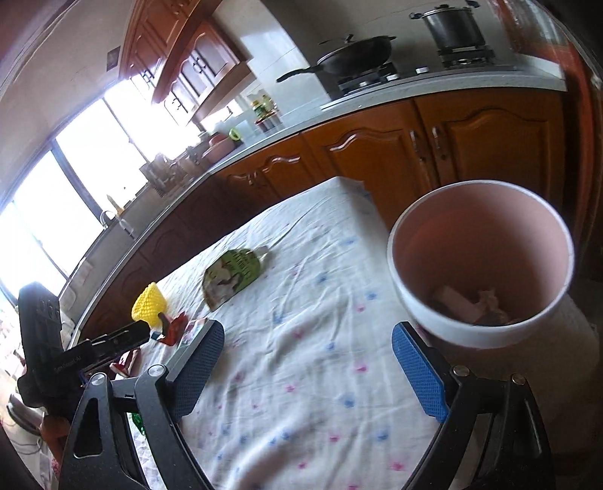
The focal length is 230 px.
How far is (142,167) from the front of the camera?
1.383 meters

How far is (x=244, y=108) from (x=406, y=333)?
1.912 metres

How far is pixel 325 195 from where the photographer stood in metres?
0.416

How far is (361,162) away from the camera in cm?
75.4

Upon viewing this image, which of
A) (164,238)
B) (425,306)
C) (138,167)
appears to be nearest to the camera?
(425,306)

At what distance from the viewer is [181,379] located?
0.072 metres

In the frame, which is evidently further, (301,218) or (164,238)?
(164,238)

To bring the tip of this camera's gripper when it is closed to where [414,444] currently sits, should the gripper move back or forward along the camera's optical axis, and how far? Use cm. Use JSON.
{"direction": "back", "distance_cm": 2.3}

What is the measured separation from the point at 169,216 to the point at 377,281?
1.466 m

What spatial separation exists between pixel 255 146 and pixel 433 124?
0.786 metres

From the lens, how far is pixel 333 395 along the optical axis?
0.553 feet

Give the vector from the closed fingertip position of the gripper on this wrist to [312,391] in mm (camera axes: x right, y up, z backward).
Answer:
(5, -80, -52)

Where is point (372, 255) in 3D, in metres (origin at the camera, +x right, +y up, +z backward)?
(0.077, 0.004, -0.260)

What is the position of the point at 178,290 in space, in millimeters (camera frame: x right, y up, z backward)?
(-307, -77, -498)

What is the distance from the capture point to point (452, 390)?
61 mm

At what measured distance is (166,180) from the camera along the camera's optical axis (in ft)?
4.930

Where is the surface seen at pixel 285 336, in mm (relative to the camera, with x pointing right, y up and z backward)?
(-23, -84, -243)

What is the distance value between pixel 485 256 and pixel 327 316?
24.6 centimetres

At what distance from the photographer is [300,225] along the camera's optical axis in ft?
1.278

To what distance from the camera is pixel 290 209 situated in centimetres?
45.0

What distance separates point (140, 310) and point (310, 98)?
111.0 centimetres

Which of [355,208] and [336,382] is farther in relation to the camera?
[355,208]

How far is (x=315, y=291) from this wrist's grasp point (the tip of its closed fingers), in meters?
0.141

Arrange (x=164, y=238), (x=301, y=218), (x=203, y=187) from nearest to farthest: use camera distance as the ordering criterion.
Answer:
(x=301, y=218), (x=164, y=238), (x=203, y=187)

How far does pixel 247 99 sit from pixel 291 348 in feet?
5.854

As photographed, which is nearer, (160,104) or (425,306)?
(425,306)

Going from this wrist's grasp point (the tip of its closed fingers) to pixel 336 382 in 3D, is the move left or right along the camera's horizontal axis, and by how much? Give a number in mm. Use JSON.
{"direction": "right", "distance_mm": 25}
